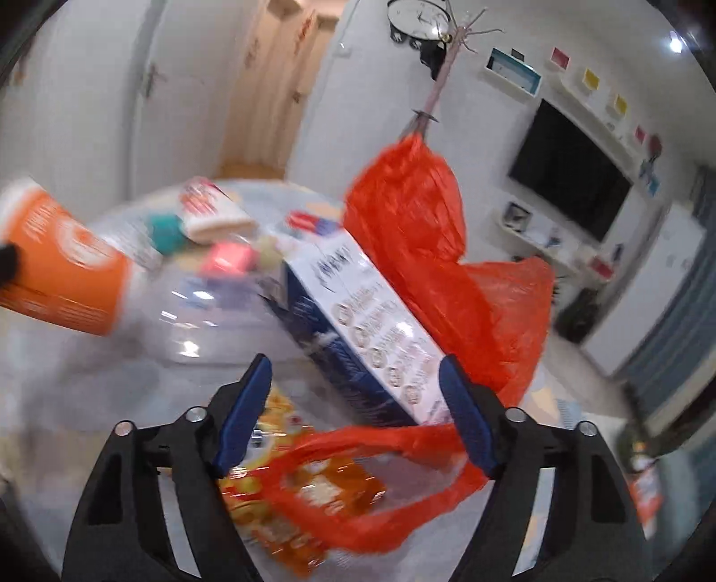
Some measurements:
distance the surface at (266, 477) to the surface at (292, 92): 10.9 feet
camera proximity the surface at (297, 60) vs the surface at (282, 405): the surface at (282, 405)
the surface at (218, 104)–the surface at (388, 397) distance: 7.3 feet
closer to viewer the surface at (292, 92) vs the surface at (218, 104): the surface at (218, 104)
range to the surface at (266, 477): 0.4 feet
